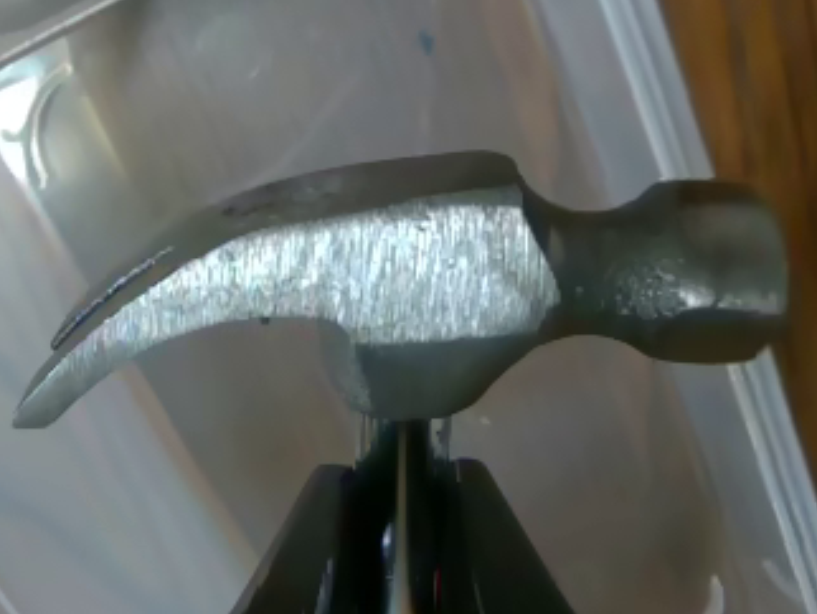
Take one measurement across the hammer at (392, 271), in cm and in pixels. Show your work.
Actual span ≈ 2.4 cm
Edges: (380, 163), (409, 420)
Span in the image = √((409 - 380)² + (420 - 163)²) = 259 px
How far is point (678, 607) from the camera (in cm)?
29.3
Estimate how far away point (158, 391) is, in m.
0.274
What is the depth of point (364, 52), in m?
0.228
